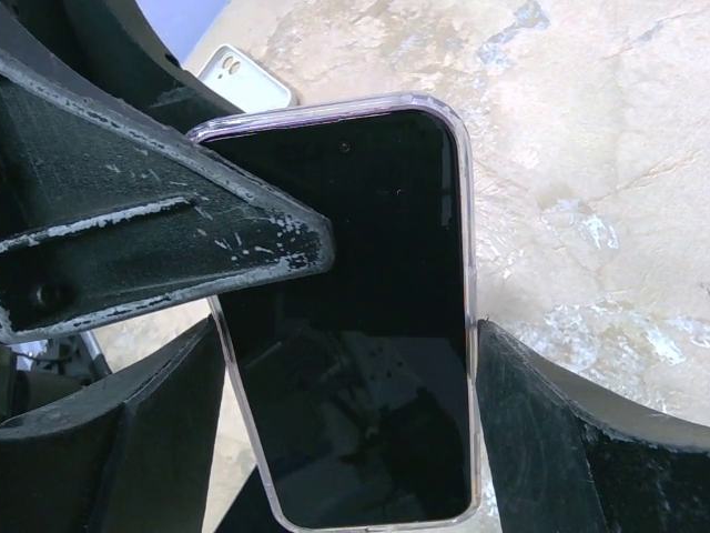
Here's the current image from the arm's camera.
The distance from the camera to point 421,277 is 13 cm.
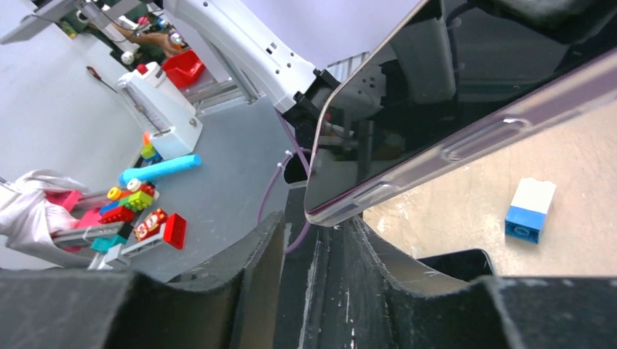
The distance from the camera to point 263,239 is 10 cm.
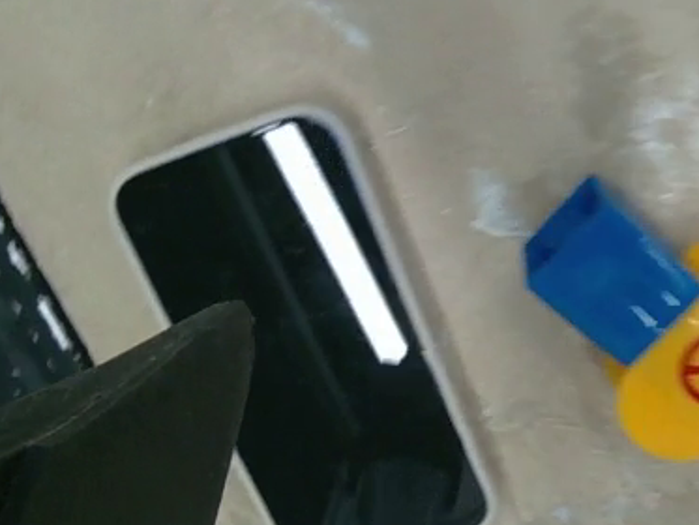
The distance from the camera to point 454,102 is 23 cm.
